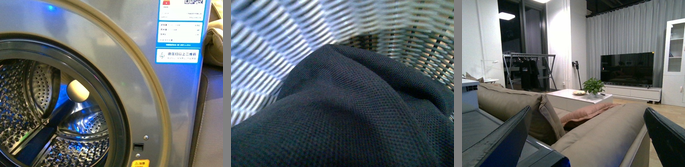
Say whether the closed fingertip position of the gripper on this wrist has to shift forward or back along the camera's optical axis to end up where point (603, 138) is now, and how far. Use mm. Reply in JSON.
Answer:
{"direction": "forward", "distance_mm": 431}

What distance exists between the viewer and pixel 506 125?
0.077 m

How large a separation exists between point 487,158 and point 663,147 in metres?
0.091

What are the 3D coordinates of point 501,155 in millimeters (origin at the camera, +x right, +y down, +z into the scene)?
(-35, 34, 67)

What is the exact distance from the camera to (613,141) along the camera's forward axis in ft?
1.774

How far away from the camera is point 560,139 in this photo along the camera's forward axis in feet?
1.735

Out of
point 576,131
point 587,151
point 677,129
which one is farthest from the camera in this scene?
point 576,131

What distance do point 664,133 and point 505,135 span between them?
8.6cm

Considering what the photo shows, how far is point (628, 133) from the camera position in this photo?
636mm

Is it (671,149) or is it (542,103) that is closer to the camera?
(671,149)

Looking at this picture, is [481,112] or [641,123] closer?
[481,112]

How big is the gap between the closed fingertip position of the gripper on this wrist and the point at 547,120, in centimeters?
53.1

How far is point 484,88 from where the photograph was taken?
0.990m

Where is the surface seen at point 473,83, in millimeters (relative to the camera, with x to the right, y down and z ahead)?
(-446, -10, 616)

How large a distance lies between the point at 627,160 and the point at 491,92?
2.803 ft

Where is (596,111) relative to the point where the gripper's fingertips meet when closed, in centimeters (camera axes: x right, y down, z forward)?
(17.4, 18.1, 98.6)

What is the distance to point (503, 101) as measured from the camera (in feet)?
2.468

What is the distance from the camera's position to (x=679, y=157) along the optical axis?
2.75 inches

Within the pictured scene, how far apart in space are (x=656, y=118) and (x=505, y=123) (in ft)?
0.290

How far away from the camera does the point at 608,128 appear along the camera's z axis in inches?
24.21

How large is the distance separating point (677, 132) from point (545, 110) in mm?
564

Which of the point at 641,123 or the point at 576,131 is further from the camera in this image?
the point at 641,123

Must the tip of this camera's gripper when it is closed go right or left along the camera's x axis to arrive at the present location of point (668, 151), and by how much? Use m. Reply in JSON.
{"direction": "right", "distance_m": 0.042}

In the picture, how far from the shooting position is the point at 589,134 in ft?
1.826

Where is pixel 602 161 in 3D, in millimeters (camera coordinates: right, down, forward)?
(88, 233, 422)

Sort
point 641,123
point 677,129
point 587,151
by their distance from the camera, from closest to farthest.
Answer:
1. point 677,129
2. point 587,151
3. point 641,123

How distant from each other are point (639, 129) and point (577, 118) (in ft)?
1.354
